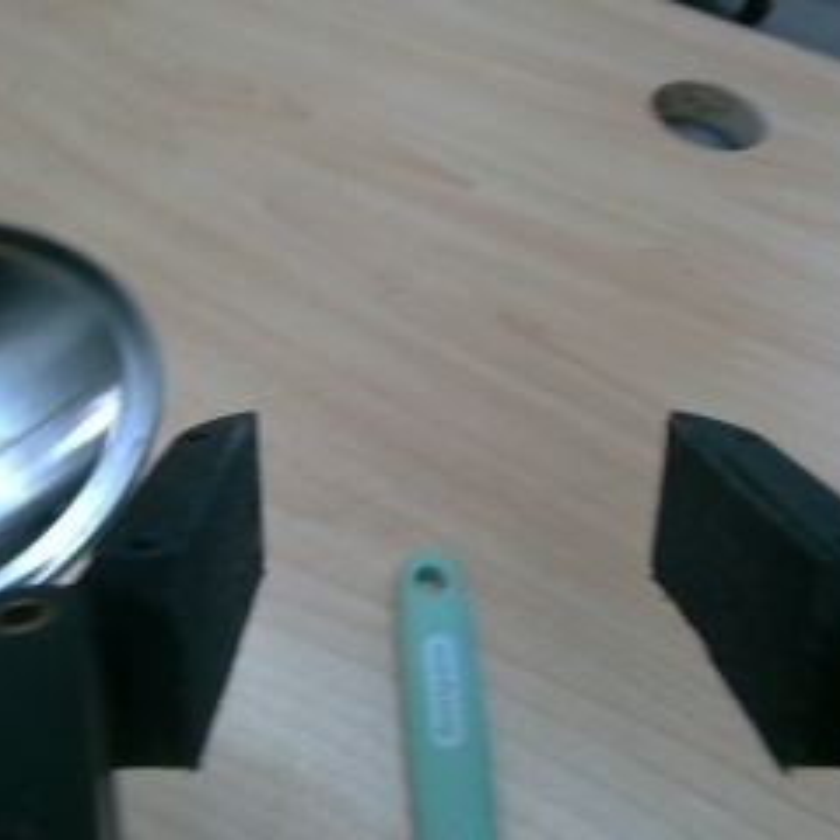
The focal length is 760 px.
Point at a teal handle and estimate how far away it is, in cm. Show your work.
Location: (446, 757)
Endpoints: (402, 700), (476, 694)
Size in pixels = √((476 - 402)² + (700 - 694)²) = 74 px
Actual size ≈ 1.6 cm
Distance = focal length × actual size / size in pixels = 760 × 1.6 / 74 = 16.4 cm
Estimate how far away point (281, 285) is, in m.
0.242
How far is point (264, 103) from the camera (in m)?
0.297
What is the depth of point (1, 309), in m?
0.223
